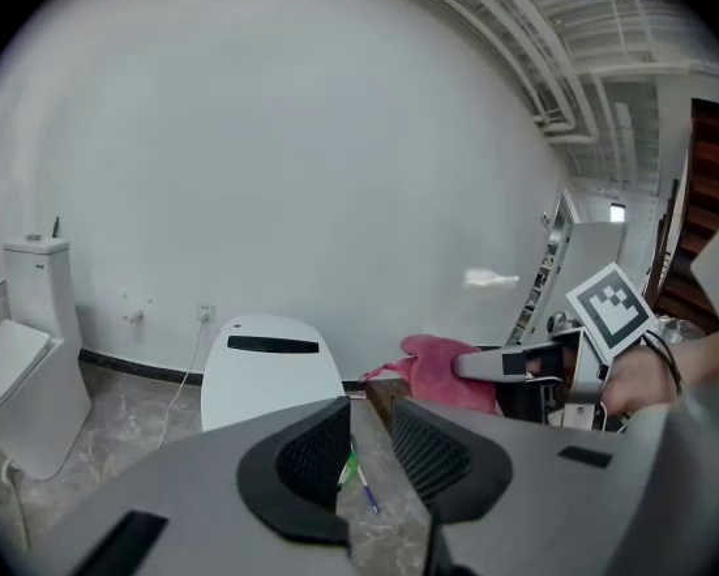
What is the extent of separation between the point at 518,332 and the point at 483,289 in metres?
1.985

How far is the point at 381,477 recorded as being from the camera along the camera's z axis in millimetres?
672

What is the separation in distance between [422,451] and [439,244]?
1141mm

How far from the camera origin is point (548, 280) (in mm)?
2171

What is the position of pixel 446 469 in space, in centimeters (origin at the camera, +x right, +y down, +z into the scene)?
(3.5, 7.3, 5.7)

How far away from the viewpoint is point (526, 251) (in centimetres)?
149.6

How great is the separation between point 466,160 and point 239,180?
1189 mm

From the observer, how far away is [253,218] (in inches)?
28.45

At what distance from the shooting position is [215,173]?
2.021 ft

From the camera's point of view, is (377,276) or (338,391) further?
(377,276)

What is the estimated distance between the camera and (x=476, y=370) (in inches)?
6.65

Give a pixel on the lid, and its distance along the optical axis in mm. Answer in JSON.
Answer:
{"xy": [269, 370], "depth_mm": 499}

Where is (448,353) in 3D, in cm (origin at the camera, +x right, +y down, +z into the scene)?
(10.3, 7.5, 20.8)

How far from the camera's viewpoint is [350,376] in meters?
1.129

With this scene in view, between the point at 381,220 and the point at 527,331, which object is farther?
the point at 527,331

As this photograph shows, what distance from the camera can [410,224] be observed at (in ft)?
3.199

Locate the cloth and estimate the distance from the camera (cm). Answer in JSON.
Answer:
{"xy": [439, 370], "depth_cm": 19.8}

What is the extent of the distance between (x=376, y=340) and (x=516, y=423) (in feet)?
3.555

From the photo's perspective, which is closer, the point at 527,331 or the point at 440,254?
the point at 440,254
